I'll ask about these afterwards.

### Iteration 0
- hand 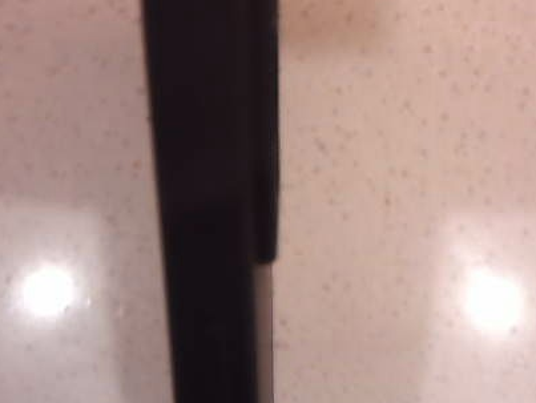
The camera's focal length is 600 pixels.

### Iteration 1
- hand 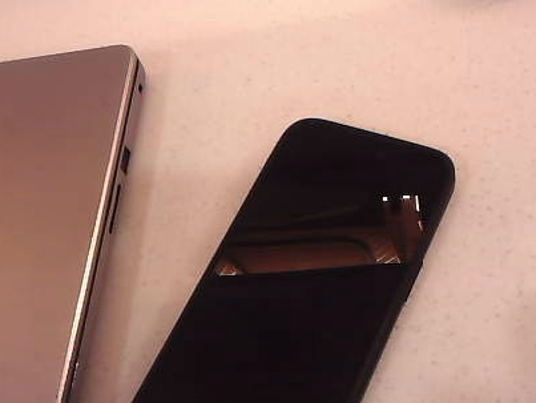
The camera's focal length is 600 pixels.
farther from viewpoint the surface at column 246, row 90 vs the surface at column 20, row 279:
surface at column 246, row 90
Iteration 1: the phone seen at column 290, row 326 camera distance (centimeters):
23.1
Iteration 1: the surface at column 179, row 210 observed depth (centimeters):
28.7
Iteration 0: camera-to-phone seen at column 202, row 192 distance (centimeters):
6.1
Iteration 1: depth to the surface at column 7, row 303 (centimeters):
26.0
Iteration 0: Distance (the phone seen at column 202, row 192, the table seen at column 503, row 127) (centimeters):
10.5
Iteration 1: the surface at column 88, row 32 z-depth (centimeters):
37.2
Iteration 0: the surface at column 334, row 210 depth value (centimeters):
15.1
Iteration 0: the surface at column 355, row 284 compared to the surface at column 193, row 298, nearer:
surface at column 193, row 298
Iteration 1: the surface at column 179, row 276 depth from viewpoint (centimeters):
26.8
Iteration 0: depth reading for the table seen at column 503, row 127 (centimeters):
14.4
